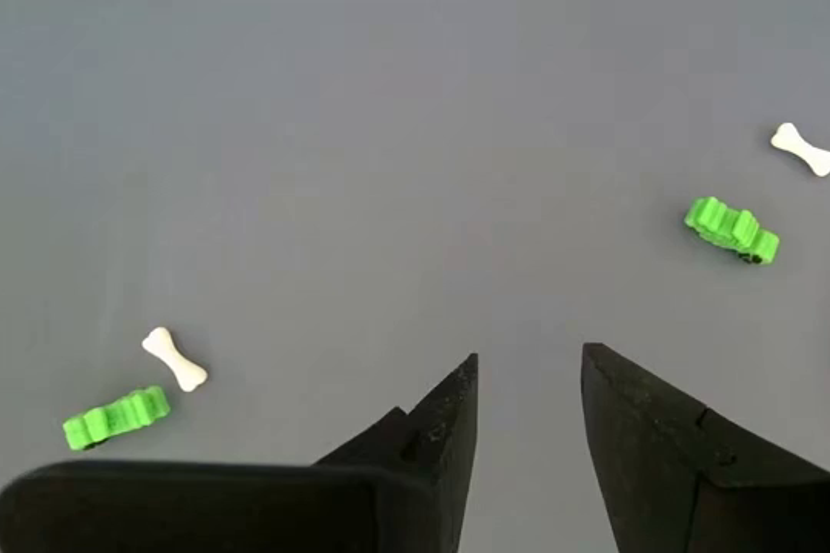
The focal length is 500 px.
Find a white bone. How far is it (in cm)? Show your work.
Pixel: (172, 357)
Endpoints: (149, 333), (199, 385)
Size in pixels = √((199 − 149)² + (385 − 333)²) = 72 px
Actual size ≈ 2.5 cm
Distance from the camera = focal length × actual size / size in pixels = 500 × 2.5 / 72 = 17.4 cm
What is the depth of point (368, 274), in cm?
18.1
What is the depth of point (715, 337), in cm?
18.5
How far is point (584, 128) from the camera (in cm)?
18.6
